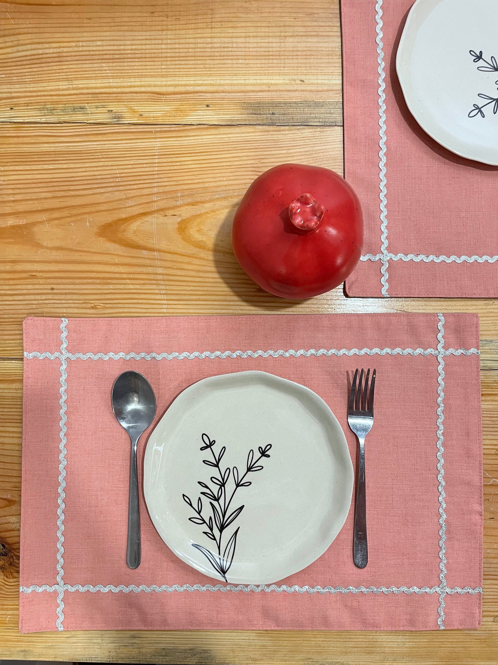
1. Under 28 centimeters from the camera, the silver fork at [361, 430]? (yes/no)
No.
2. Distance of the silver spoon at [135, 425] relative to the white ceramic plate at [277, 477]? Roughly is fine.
15 centimeters.
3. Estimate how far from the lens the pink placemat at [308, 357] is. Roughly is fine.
65 centimeters.
